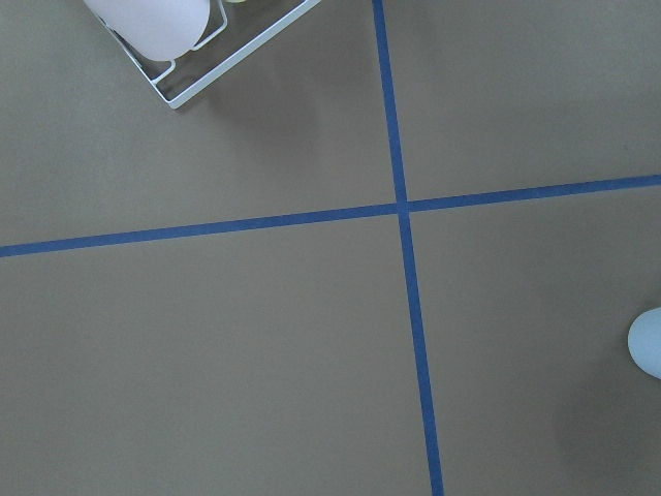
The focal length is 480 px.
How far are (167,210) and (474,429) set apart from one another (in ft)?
1.099

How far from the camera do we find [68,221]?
451 millimetres

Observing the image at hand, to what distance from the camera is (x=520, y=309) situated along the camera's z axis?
41.8 cm

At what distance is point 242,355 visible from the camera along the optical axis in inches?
16.77

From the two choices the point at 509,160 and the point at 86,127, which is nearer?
the point at 509,160

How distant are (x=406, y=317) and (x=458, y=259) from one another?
0.069 meters

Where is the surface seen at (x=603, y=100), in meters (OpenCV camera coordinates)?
(0.249, -0.137, 0.437)

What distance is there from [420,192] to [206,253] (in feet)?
0.668

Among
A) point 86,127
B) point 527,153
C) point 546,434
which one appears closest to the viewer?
point 546,434

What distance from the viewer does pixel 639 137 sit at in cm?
43.1

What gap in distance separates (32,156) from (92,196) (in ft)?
0.246

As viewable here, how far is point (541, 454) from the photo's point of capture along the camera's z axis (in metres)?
0.402

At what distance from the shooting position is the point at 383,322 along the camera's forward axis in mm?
423

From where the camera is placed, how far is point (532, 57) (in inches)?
17.56

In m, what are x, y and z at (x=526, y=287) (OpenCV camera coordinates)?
(0.170, 0.032, 0.420)

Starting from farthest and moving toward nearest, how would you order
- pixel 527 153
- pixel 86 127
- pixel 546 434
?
pixel 86 127 > pixel 527 153 > pixel 546 434

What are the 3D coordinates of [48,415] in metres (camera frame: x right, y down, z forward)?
(-0.254, 0.148, 0.429)

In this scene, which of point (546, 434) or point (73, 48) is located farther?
point (73, 48)

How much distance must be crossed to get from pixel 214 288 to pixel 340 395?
0.147m

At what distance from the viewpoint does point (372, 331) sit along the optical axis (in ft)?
1.386

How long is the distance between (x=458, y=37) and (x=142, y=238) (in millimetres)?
350

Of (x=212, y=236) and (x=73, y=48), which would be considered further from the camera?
(x=73, y=48)

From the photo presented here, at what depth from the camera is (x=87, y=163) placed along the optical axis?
1.502 ft
